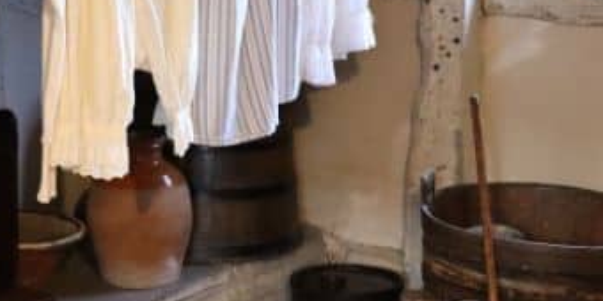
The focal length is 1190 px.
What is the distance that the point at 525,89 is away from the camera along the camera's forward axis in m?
3.88

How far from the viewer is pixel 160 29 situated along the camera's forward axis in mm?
3015

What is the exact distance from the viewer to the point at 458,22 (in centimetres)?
381

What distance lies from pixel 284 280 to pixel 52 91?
141 centimetres

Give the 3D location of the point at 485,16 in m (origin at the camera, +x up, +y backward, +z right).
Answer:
(0.45, -3.91, 0.61)

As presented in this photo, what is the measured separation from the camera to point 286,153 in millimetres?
3979

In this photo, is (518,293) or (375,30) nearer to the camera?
(518,293)

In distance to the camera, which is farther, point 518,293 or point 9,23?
point 9,23

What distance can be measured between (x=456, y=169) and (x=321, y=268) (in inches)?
21.8

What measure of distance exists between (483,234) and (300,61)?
2.71ft

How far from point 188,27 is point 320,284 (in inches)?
45.7

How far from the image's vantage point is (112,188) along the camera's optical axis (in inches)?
140

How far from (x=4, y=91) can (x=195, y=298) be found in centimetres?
93

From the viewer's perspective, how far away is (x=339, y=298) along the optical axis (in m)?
3.67

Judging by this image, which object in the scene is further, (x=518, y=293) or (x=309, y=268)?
(x=309, y=268)

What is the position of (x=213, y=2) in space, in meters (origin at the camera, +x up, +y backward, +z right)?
(0.40, -3.24, -0.24)

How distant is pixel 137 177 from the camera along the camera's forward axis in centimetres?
357

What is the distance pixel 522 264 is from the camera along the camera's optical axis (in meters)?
3.14

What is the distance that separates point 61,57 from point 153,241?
0.93 metres

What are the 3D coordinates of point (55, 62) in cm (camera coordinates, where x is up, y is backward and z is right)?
(20, -278, -56)

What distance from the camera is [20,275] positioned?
3530 millimetres
